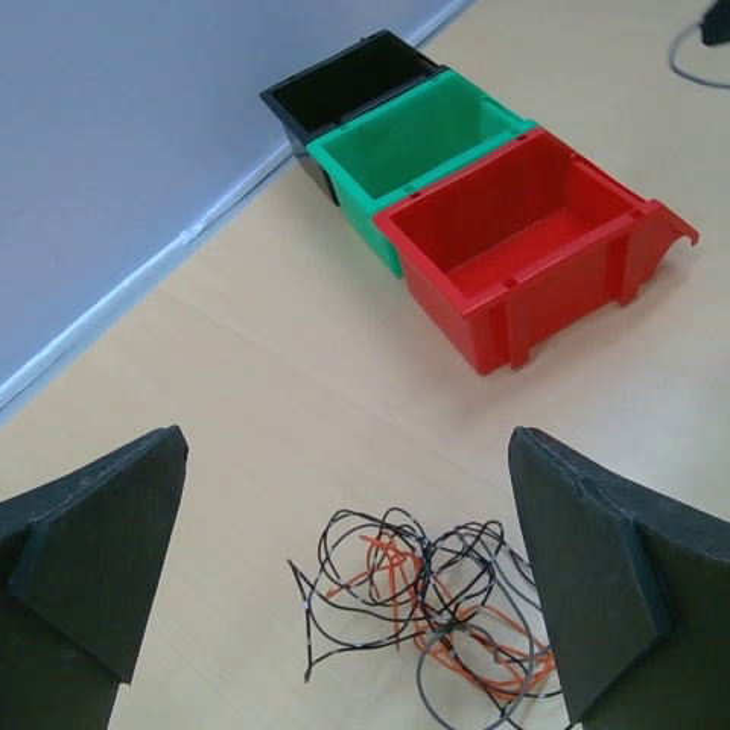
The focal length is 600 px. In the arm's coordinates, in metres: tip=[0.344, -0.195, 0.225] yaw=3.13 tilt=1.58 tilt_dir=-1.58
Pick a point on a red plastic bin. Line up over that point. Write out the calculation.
Red plastic bin: pixel (528, 239)
Spot straight below the gripper: (469, 655)
Error right in the picture ≈ 0.082 m
Error up in the picture ≈ 0.296 m
Picture right, in the arm's axes = (cos(yaw), sin(yaw)) = (cos(3.13), sin(3.13)) = (-1.000, 0.012)
Picture up, in the arm's axes = (-sin(yaw), cos(yaw)) = (-0.012, -1.000)
Move = error right * picture right + error up * picture up = 0.082 * (-1.000, 0.012) + 0.296 * (-0.012, -1.000) = (-0.086, -0.295) m
Target = tip + move = (0.344, -0.195) + (-0.086, -0.295) = (0.258, -0.490) m
Distance to move = sqrt((-0.086)^2 + (-0.295)^2) = 0.307 m
Lined up already (within 0.02 m)? 0.307 >= 0.02, so no
